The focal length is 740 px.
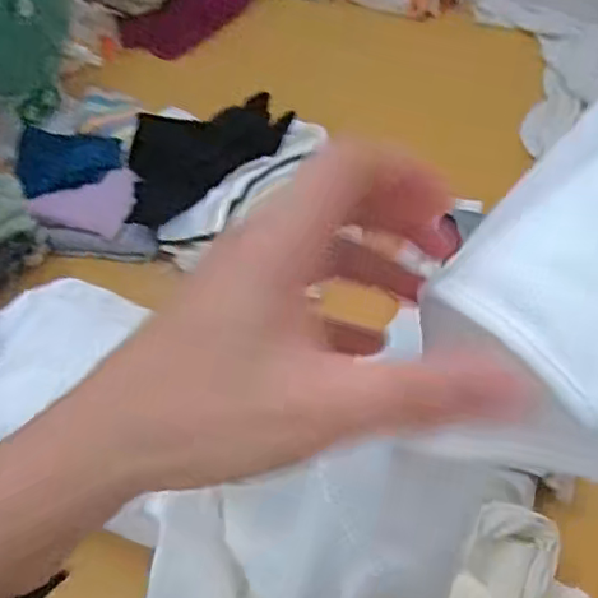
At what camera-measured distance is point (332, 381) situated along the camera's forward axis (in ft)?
0.624

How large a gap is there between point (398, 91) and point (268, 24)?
0.321 m

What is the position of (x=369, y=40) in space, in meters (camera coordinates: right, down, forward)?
(0.161, -0.578, 1.703)

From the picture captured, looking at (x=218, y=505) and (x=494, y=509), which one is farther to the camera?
(x=494, y=509)

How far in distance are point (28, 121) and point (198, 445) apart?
126.9 centimetres

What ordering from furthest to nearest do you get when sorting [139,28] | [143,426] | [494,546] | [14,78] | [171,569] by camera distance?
[139,28] > [14,78] > [494,546] > [171,569] > [143,426]

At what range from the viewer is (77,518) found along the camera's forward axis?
19.5 cm

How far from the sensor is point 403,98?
1711 millimetres

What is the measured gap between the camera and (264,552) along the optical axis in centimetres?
71.0

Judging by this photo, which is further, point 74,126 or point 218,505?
point 74,126

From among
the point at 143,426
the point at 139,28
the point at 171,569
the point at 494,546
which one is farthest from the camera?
the point at 139,28

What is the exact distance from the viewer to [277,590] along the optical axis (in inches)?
27.91

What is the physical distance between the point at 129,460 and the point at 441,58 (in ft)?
5.382

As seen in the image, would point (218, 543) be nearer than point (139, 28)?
Yes

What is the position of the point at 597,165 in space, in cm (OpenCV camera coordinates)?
(9.1, -4.1, 22.2)

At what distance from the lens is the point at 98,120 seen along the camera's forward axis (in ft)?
4.716

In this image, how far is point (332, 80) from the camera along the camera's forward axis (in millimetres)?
1708

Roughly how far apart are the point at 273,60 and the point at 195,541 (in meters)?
1.248

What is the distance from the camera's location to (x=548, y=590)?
76.4 cm

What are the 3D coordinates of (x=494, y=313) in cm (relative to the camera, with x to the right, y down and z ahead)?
(5.8, 0.4, 21.5)

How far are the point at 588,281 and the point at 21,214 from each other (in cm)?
104.9

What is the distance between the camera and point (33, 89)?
132.8 centimetres

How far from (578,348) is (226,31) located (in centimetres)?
162.2
